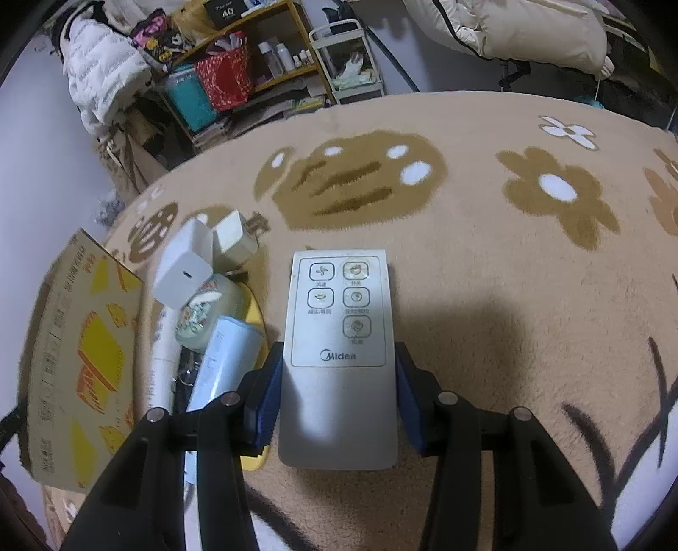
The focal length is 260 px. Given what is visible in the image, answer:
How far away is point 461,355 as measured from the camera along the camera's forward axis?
11.8 cm

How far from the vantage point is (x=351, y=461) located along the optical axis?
8.5cm

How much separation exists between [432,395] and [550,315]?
0.304 ft

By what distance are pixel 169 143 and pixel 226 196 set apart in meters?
1.14

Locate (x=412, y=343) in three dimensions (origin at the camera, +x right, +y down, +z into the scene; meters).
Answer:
(0.039, 0.033, 0.131)

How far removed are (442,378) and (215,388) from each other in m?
0.12

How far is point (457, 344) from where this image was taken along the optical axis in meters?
0.12

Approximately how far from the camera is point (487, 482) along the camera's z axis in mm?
80

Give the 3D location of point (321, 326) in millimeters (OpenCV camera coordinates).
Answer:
(-7, 20, 113)

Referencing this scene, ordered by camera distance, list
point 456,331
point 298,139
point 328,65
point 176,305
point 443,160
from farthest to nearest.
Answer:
point 328,65, point 298,139, point 443,160, point 176,305, point 456,331

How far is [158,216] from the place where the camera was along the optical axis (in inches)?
13.00

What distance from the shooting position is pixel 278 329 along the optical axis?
16.5cm

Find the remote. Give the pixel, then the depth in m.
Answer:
[339, 339], 0.109 m

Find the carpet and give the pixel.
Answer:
[487, 276]

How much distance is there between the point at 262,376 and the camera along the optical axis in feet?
0.29

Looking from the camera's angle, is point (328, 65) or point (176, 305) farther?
point (328, 65)

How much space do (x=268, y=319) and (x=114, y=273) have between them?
0.644ft

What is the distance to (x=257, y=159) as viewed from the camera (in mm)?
313

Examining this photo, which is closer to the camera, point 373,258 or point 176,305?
point 373,258
